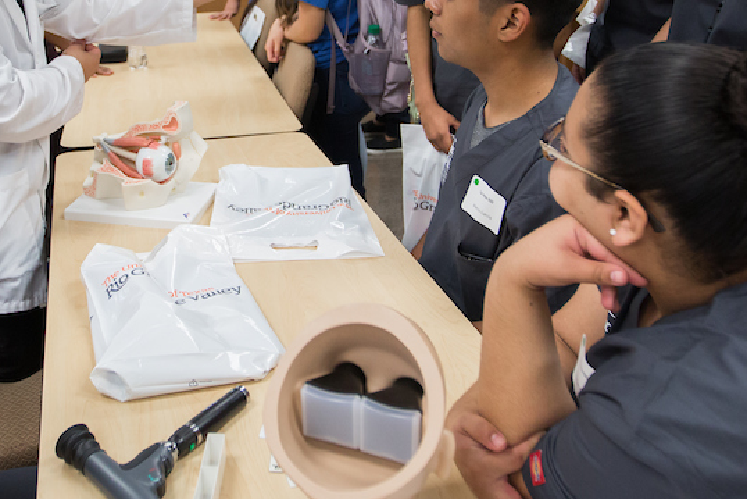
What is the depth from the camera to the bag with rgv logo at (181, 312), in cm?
121.5
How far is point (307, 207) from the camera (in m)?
1.603
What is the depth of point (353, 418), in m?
0.771
